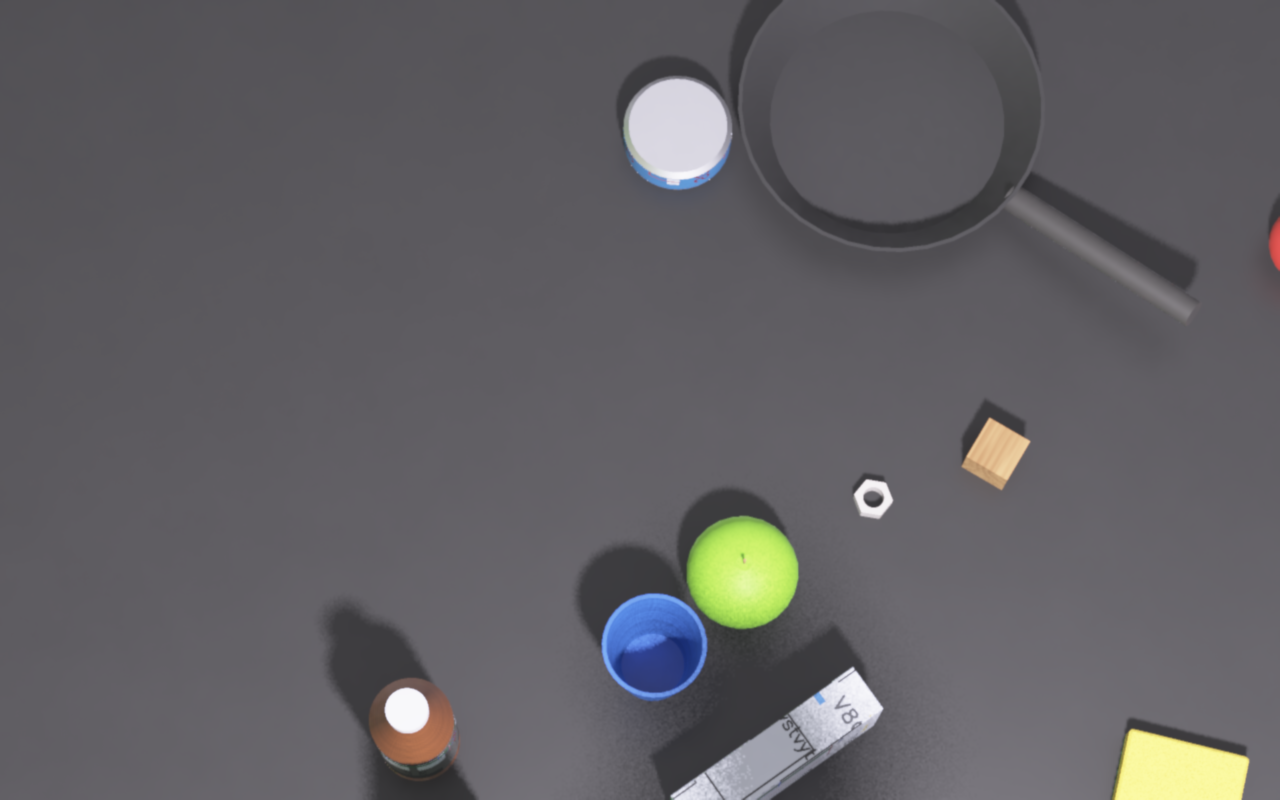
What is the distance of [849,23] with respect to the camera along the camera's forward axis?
2.581m

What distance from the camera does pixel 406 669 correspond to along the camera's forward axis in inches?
96.78

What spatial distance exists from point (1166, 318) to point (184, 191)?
2.552 feet

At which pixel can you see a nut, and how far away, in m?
(880, 490), 2.483 m

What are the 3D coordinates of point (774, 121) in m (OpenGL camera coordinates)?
(0.107, 0.221, -2.561)

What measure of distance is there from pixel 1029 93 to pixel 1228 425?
0.302 metres

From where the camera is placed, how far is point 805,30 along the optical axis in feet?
8.434

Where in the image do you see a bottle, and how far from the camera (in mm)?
(414, 729), 2284 mm

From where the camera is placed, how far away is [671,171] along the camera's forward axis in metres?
2.518

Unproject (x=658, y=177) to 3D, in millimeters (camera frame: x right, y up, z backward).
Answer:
(14, 174, -2525)

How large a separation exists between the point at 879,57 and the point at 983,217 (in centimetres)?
16.7

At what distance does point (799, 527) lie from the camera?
8.160ft

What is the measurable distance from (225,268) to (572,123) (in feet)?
0.973

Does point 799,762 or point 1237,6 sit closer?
point 799,762

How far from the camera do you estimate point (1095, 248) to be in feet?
8.140

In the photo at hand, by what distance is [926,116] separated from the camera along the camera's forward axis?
256.3 centimetres

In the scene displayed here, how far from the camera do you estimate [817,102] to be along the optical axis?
100.97 inches

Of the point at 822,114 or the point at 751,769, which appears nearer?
the point at 751,769
